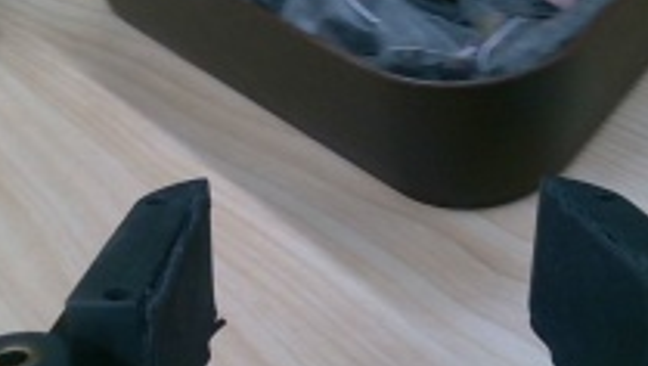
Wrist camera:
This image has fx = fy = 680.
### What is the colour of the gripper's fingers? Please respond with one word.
Black

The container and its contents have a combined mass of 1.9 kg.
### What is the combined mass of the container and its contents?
1.9 kg

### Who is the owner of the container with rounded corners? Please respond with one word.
Unknown

### which is deeper the surface at <106, 88> or the brown tray at <407, 128>
the surface at <106, 88>

### Depth-wise, the surface at <333, 147> or the surface at <327, 336>: which comes first?
the surface at <327, 336>

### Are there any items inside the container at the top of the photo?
Yes, there are.

